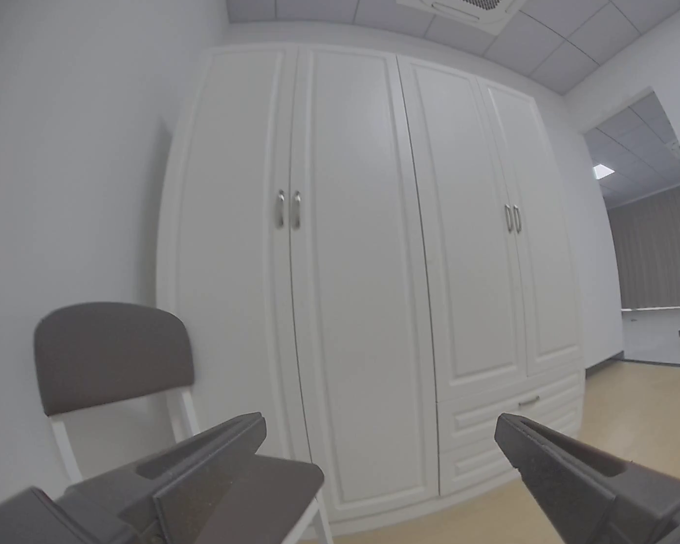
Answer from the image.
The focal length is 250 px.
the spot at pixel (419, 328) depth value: 716 millimeters
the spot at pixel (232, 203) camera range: 712 millimeters
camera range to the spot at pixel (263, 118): 765 millimeters
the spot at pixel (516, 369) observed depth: 730 millimeters
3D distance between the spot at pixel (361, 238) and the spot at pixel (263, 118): 516 millimeters
